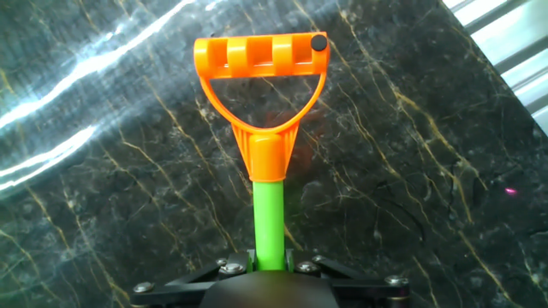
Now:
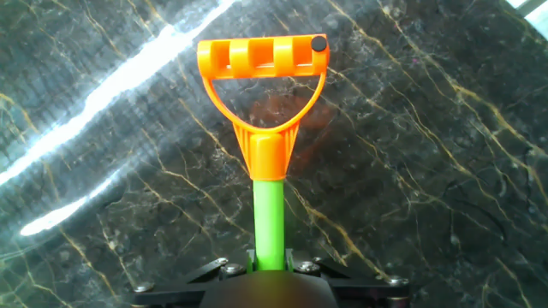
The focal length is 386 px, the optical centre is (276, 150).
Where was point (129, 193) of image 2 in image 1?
[90, 159]
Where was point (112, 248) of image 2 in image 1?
[71, 207]
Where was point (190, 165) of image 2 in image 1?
[148, 139]
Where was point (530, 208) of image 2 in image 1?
[450, 214]
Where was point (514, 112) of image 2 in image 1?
[448, 124]
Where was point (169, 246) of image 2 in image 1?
[121, 211]
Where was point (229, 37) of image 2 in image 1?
[196, 22]
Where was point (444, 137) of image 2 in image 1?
[380, 140]
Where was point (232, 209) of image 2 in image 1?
[182, 184]
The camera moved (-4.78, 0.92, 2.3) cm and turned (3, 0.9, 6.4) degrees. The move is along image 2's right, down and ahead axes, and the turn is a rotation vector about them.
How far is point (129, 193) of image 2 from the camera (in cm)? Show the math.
Same point in image 1: (90, 159)
Lens distortion: small
Corrected for the turn = (90, 159) rotated by (-3, -0.9, -6.4) degrees = (85, 201)
Parallax in x = 85 - 129 = -44 px
Pixels from centre = 85 - 276 = -191 px
Depth = (focal length * move right - pixels from centre * move ahead) / parallax = (386 * (-4.78) - (-191) * 2.3) / (-44) = (-1845.08 - (-439.3)) / (-44) = -1405.78 / (-44) = 31.9 cm
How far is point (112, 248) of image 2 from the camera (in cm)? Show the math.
Same point in image 1: (71, 207)
Lens distortion: small
Corrected for the turn = (71, 207) rotated by (-3, -0.9, -6.4) degrees = (70, 252)
Parallax in x = 70 - 112 = -42 px
Pixels from centre = 70 - 276 = -206 px
Depth = (focal length * move right - pixels from centre * move ahead) / parallax = (386 * (-4.78) - (-206) * 2.3) / (-42) = (-1845.08 - (-473.8)) / (-42) = -1371.28 / (-42) = 32.6 cm
